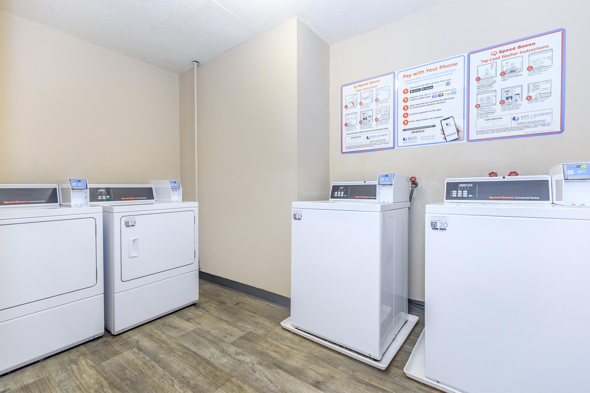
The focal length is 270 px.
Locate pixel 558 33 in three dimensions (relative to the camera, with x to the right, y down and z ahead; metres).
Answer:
(1.60, -0.99, 1.63)

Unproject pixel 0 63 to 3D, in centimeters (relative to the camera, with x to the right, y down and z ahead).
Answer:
(-221, -99, 201)

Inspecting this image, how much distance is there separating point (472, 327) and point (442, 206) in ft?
1.84

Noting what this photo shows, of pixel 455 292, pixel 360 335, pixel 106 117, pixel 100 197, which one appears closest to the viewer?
pixel 455 292

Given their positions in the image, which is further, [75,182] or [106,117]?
[106,117]

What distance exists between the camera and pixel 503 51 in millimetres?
1780

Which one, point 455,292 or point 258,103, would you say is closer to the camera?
point 455,292

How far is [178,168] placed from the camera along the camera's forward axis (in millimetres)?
3217

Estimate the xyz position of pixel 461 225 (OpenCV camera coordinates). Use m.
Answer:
(0.78, 0.14, 1.26)

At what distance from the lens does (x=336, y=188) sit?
2.01m

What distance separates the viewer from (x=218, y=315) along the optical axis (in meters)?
2.12

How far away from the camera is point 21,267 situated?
1.49 m

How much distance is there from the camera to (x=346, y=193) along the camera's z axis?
194 cm

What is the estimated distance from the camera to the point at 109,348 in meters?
1.67

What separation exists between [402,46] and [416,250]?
1625 mm

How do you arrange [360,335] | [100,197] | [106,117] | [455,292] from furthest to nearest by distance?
[106,117], [100,197], [360,335], [455,292]

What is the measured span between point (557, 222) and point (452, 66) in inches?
53.9

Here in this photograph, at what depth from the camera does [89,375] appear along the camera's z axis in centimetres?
143

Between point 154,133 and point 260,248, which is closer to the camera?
point 260,248

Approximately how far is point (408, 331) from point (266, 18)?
8.47 feet

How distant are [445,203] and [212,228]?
7.24 ft

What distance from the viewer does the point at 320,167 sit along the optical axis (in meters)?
2.43

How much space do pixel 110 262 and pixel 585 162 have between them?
105 inches
